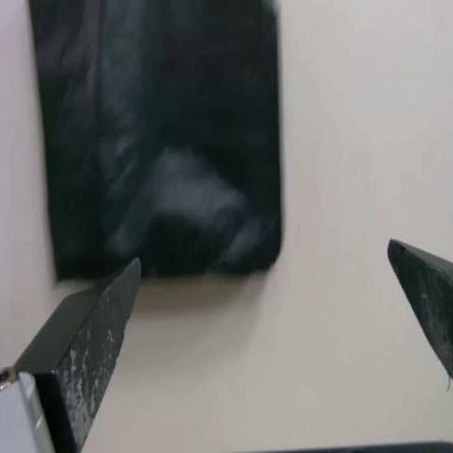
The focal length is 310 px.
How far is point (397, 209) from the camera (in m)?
0.480
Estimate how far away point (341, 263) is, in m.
0.491
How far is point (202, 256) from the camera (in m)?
0.411
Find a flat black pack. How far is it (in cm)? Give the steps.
Pixel: (159, 139)
Endpoints: (44, 140), (279, 135)
Apparent size = sqrt((279 - 44)^2 + (140 - 135)^2) = 235 px
Real size: about 31.6 cm
Depth = focal length * real size / apparent size = 310 * 31.6 / 235 = 41.7 cm
